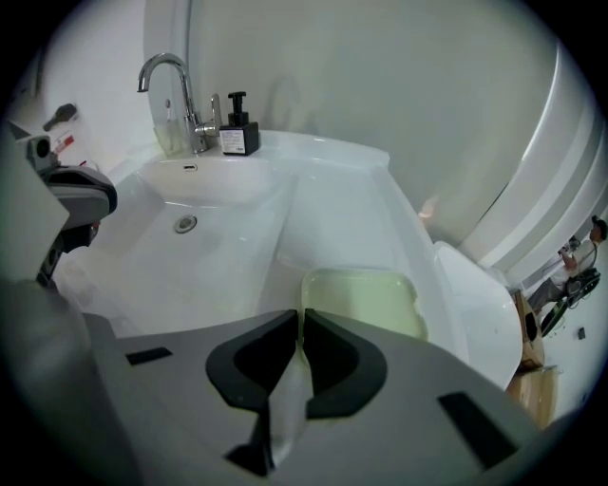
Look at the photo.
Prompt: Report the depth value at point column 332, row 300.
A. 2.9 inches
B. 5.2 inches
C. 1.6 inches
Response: B

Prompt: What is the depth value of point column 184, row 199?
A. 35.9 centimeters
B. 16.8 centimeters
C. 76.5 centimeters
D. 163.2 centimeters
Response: A

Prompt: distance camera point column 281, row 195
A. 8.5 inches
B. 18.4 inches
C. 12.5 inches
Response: C

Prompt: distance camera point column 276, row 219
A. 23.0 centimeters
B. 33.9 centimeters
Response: B

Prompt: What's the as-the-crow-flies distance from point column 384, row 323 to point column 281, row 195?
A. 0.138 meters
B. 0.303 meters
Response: B

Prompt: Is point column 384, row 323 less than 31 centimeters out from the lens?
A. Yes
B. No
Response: A

